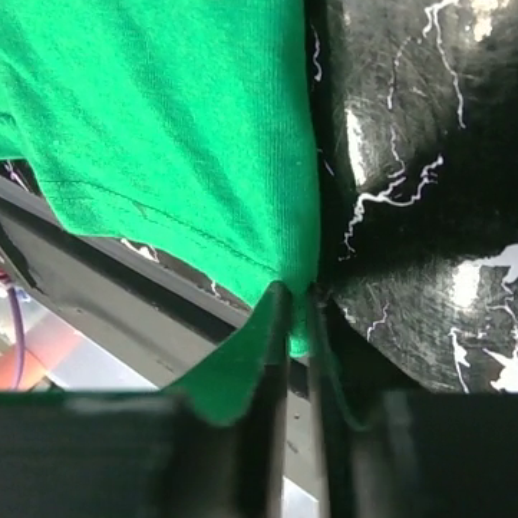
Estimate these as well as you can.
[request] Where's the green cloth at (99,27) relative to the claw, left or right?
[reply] I'm going with left.
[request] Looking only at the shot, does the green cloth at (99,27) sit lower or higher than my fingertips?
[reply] The green cloth at (99,27) is higher in the shot.
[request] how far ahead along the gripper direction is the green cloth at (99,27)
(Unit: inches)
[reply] 1.4in from the fingertips.
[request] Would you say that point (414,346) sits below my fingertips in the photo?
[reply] Yes.
